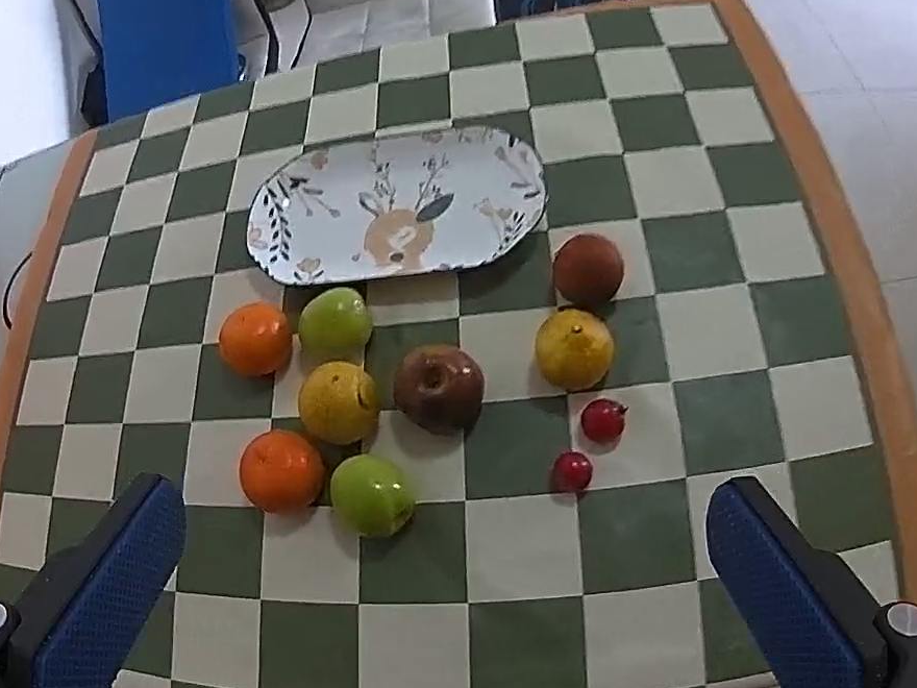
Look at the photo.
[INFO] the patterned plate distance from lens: 57.0 centimetres
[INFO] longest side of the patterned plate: 27.0 centimetres
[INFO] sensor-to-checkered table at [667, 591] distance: 37.6 centimetres
